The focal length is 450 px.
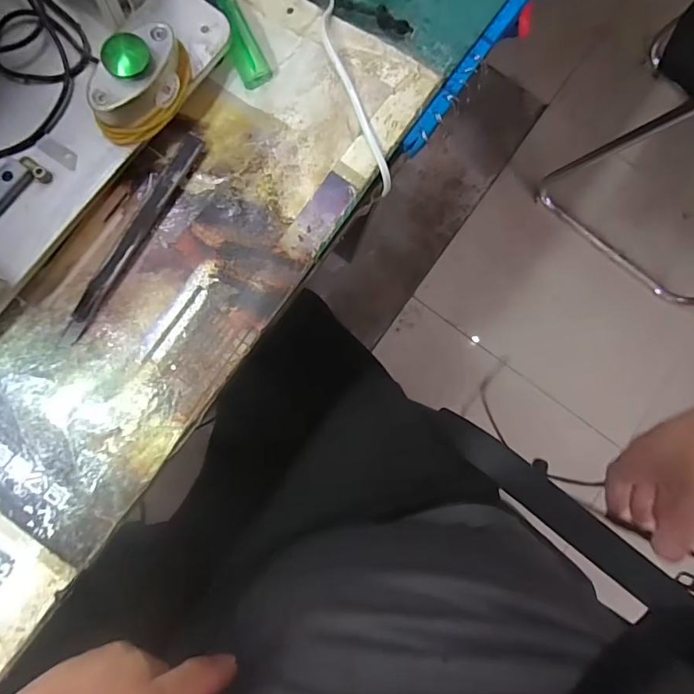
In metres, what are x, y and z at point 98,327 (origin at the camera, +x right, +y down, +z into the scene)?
(-0.143, -0.012, 0.251)

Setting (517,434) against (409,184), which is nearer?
(517,434)

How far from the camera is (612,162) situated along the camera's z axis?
44.55 inches

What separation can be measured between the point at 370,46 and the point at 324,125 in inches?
2.29

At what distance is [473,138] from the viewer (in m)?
1.06

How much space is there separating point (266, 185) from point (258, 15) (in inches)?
4.57

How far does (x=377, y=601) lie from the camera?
274 millimetres

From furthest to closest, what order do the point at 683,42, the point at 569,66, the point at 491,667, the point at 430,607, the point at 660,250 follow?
the point at 660,250, the point at 569,66, the point at 683,42, the point at 430,607, the point at 491,667

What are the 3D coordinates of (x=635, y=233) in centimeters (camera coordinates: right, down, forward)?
(74.9, -30.0, 120.0)

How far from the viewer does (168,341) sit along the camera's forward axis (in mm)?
254

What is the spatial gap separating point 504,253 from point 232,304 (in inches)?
34.96

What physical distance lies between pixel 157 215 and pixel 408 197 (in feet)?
2.95

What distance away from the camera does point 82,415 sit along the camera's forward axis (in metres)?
0.24

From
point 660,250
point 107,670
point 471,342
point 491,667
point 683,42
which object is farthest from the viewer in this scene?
point 660,250

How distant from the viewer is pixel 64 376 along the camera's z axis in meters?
0.24

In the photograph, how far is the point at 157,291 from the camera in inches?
10.06

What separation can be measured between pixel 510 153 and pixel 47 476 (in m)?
1.15

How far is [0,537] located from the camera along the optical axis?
235 mm

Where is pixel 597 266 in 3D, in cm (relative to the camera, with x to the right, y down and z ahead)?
(57.0, -18.8, 105.2)

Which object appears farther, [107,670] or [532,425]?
[532,425]

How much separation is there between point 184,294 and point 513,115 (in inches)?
42.05

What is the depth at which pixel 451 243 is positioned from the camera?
1.03 m
